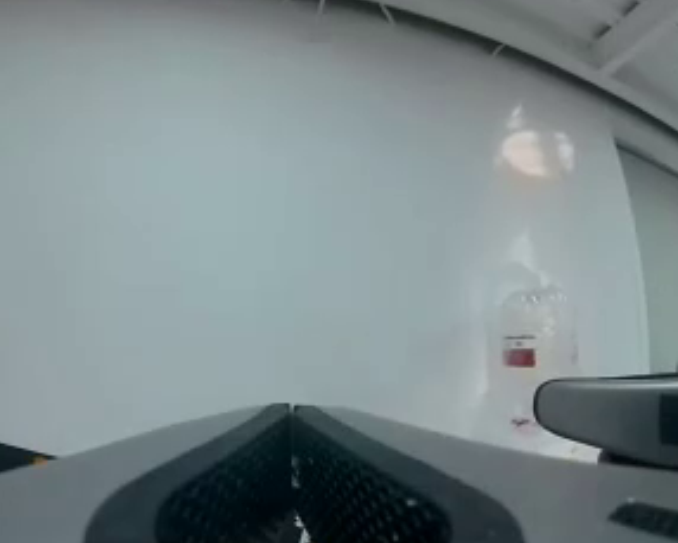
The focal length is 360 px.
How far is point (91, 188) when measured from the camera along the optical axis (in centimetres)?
110.8

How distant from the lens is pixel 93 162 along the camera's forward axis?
112.3cm

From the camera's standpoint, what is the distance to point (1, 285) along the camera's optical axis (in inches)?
37.30

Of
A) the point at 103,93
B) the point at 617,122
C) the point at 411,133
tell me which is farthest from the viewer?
the point at 617,122

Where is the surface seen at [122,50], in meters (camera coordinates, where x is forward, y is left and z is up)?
(1.220, 0.944, 0.963)

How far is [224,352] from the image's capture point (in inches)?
46.24

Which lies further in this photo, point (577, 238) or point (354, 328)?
point (577, 238)

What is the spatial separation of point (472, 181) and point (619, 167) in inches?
56.35

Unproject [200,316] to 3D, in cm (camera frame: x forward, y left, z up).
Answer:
(116.9, 47.0, -16.2)

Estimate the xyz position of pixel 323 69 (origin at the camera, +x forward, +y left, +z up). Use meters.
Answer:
(1.509, 0.057, 0.938)

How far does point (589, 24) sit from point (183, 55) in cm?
245.4

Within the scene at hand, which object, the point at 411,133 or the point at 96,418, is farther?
the point at 411,133

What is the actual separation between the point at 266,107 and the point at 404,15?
110.5 centimetres

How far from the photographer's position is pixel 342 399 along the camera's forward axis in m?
1.273

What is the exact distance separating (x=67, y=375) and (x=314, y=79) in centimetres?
155.7

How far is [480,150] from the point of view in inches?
66.92

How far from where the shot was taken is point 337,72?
60.24 inches

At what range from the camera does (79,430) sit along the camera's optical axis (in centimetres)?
97.3

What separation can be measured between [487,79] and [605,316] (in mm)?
1488

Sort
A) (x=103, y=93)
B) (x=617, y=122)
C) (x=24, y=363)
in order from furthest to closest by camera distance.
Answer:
(x=617, y=122) > (x=103, y=93) > (x=24, y=363)

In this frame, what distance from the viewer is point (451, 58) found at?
1.786m

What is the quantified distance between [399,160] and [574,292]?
3.803ft

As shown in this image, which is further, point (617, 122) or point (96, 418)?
point (617, 122)
